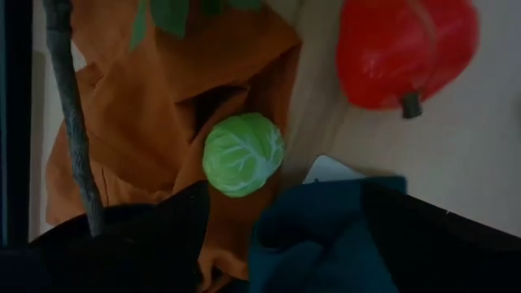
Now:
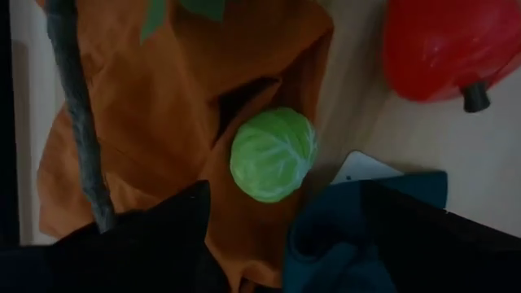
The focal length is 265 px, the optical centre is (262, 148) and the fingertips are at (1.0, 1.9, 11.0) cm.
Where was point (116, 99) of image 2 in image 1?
[112, 102]
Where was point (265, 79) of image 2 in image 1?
[233, 86]
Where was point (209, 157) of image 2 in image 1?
[186, 154]
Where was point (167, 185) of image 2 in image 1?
[154, 179]
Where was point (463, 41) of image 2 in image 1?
[392, 55]
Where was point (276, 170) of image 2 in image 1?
[237, 166]
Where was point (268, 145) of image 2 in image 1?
[230, 143]
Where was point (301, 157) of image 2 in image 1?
[261, 155]
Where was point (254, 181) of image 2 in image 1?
[219, 176]
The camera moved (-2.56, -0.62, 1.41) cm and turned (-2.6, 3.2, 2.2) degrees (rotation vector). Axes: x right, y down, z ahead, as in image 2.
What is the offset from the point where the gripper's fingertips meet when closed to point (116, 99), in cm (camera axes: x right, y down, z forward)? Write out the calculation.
Match in image 1: (112, 102)
Lens distortion: small
With the camera's turn undone = (112, 102) rotated by (2.6, -3.2, -2.2) degrees = (88, 94)
Shift in x = 88 - 116 = -28 px
Pixels from centre = 88 - 262 = -174 px
Depth = (focal length * move right - pixels from centre * move ahead) / shift = (265 * (-2.56) - (-174) * 1.41) / (-28) = (-678.4 - (-245.34)) / (-28) = -433.06 / (-28) = 15.5 cm
Right of the camera = (x - centre x) * depth / focal length = (116 - 262) * 15.5 / 265 = -8.5 cm
Down from the camera = (y - centre y) * depth / focal length = (99 - 148) * 15.5 / 265 = -2.9 cm
Offset = (right, down, depth) - fingertips = (-8.5, -2.9, 15.5) - (1.0, 1.9, 11.0) = (-9.5, -4.8, 4.5) cm
Between the fingers? no
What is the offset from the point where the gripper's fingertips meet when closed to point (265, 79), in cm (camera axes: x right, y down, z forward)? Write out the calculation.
Match in image 1: (233, 86)
Lens distortion: small
With the camera's turn undone = (233, 86) rotated by (2.6, -3.2, -2.2) degrees = (215, 74)
Shift in x = 215 - 265 = -50 px
Pixels from centre = 215 - 262 = -47 px
Depth = (focal length * move right - pixels from centre * move ahead) / shift = (265 * (-2.56) - (-47) * 1.41) / (-50) = (-678.4 - (-66.27)) / (-50) = -612.13 / (-50) = 12.2 cm
Right of the camera = (x - centre x) * depth / focal length = (265 - 262) * 12.2 / 265 = 0.1 cm
Down from the camera = (y - centre y) * depth / focal length = (79 - 148) * 12.2 / 265 = -3.2 cm
Offset = (right, down, depth) - fingertips = (0.1, -3.2, 12.2) - (1.0, 1.9, 11.0) = (-0.9, -5.1, 1.2) cm
Between the fingers? no
